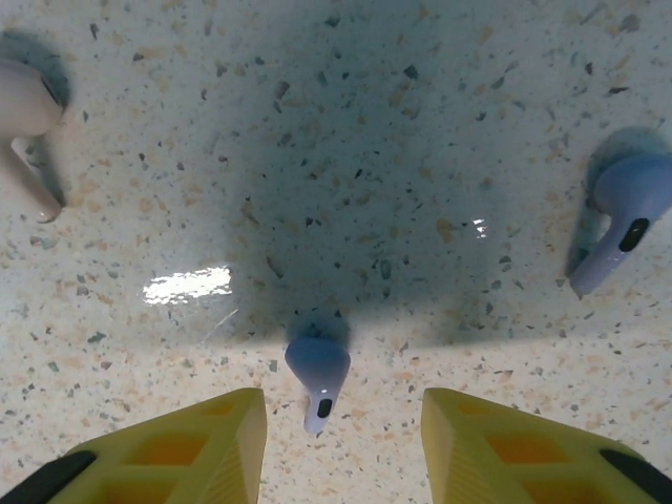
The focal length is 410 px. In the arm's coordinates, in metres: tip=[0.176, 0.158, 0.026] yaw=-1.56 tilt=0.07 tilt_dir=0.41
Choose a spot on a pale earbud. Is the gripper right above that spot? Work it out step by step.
Pale earbud: pixel (633, 191)
Going straight down, the gripper lands at: (344, 390)
Error right in the picture ≈ 0.058 m
Error up in the picture ≈ 0.048 m
Picture right, in the arm's axes = (cos(yaw), sin(yaw)) = (cos(-1.56), sin(-1.56)) = (0.011, -1.000)
Picture up, in the arm's axes = (-sin(yaw), cos(yaw)) = (1.000, 0.011)
Move = error right · picture right + error up · picture up = 0.058 · (0.011, -1.000) + 0.048 · (1.000, 0.011) = (0.049, -0.057) m
New position = tip + move = (0.176, 0.158) + (0.049, -0.057) = (0.225, 0.101) m
Length of the move = √(0.049² + (-0.057)²) = 0.075 m
Lined up (within 0.02 m)? 0.075 ≥ 0.02, so no
